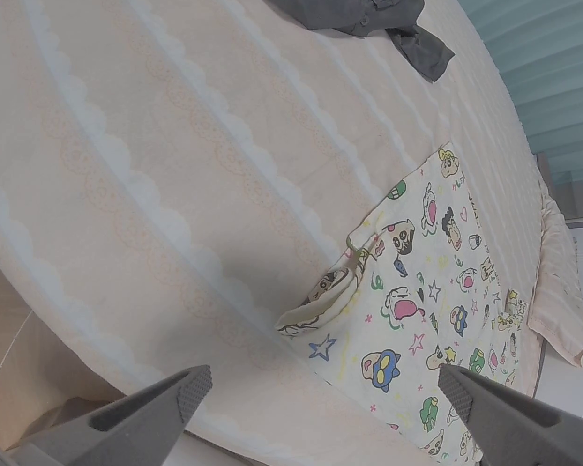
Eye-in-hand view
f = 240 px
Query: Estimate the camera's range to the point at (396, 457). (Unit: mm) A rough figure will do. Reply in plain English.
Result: I'd estimate 196 mm.
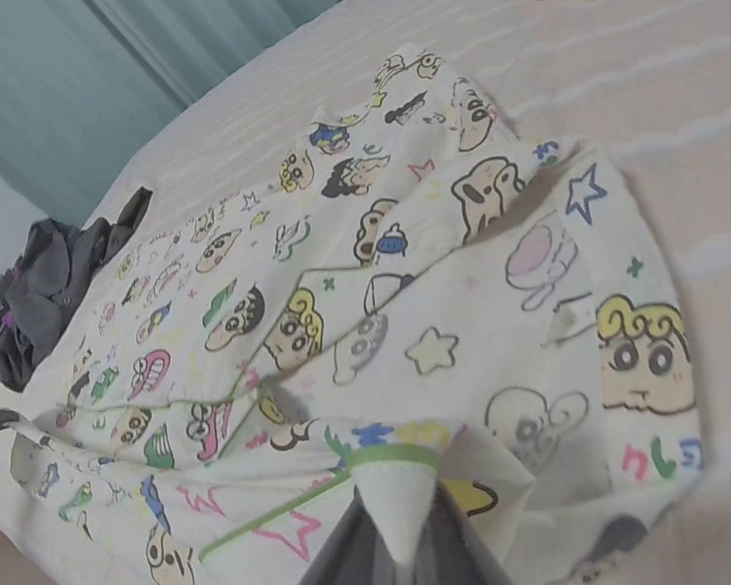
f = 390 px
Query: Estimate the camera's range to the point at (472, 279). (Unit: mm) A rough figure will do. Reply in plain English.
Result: I'd estimate 181 mm.
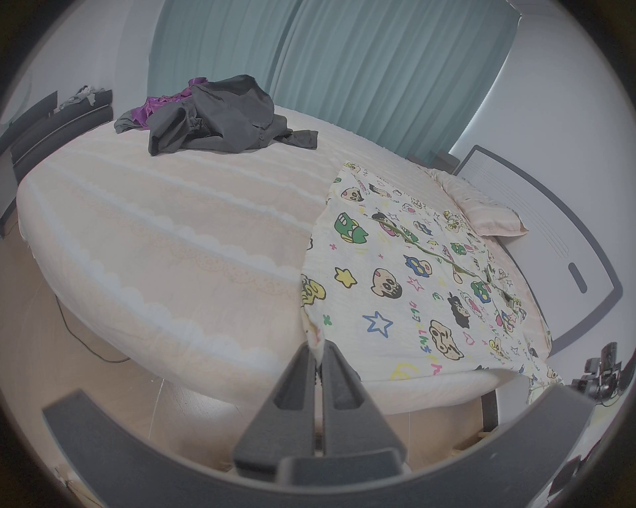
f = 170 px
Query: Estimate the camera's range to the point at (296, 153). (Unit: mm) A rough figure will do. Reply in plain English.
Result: I'd estimate 371 mm.
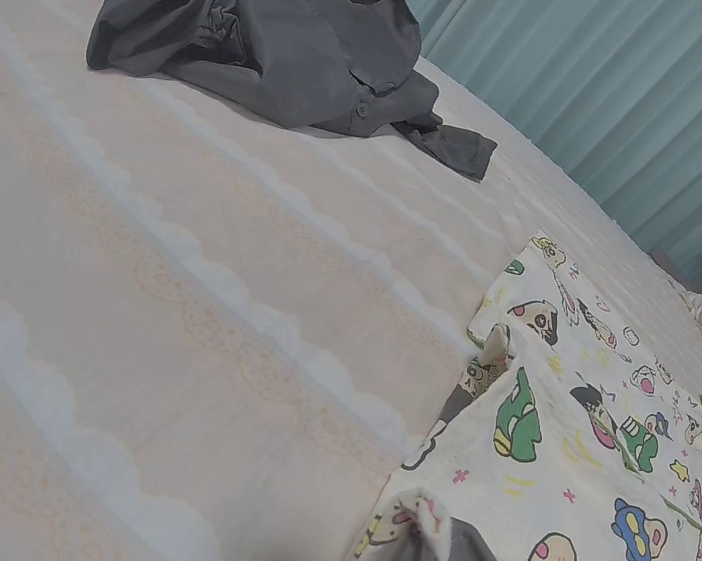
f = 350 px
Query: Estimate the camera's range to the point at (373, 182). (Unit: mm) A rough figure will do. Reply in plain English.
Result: I'd estimate 268 mm.
